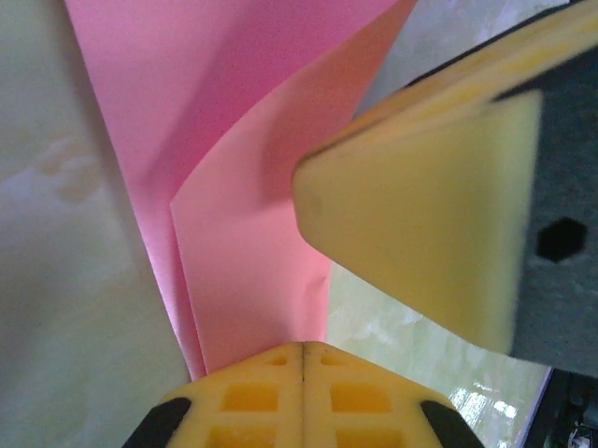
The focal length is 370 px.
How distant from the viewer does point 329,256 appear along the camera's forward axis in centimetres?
6.7

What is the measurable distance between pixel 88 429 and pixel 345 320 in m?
0.069

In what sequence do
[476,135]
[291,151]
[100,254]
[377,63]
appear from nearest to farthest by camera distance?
[476,135]
[100,254]
[291,151]
[377,63]

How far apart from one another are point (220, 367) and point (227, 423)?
0.022 metres

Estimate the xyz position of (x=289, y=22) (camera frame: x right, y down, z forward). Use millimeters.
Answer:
(-2, -45, 82)

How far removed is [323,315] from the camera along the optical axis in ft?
0.328

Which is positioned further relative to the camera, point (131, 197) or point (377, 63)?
point (377, 63)

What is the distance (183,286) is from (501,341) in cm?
5.5

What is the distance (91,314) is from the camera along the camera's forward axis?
0.206 feet

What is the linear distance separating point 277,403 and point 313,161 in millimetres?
45

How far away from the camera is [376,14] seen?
105mm

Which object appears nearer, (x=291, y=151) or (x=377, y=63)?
(x=291, y=151)

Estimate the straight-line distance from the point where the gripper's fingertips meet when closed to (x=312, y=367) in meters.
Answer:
0.020

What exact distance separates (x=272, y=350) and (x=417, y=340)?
0.257 feet

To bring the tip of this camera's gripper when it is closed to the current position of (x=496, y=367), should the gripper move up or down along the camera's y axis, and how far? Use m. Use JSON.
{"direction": "down", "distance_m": 0.052}

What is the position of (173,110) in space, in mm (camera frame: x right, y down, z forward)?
(-23, -21, 67)

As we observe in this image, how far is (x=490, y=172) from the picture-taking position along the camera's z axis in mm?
42

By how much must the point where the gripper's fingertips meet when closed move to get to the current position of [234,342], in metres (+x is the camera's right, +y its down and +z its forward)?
(-0.015, -0.004, -0.015)

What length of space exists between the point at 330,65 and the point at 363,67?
15 millimetres

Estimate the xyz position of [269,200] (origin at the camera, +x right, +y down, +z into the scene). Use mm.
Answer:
(-7, -5, 82)

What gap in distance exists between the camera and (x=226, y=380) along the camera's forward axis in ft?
0.231

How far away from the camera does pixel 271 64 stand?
8.0 centimetres

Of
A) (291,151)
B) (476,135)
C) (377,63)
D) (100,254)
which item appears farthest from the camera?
(377,63)

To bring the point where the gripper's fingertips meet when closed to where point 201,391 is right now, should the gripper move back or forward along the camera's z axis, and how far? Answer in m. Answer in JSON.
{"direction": "back", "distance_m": 0.029}

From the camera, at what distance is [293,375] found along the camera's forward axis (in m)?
0.072

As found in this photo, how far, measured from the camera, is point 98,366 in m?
0.064

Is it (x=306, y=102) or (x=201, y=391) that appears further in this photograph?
(x=306, y=102)
